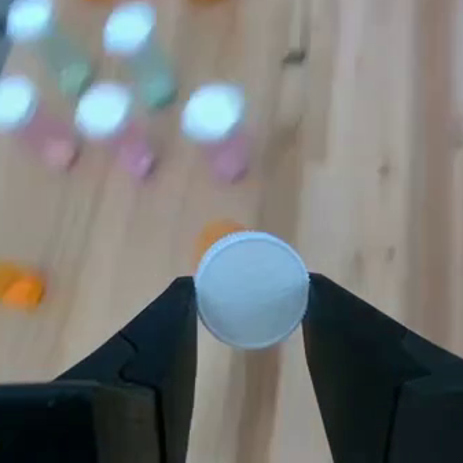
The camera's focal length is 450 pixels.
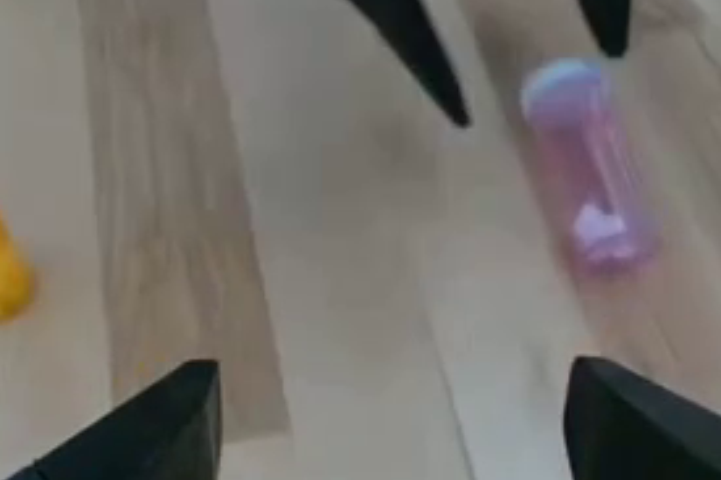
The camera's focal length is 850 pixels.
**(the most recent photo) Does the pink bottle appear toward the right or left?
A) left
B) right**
B

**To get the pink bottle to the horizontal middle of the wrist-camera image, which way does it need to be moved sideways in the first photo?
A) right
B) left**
A

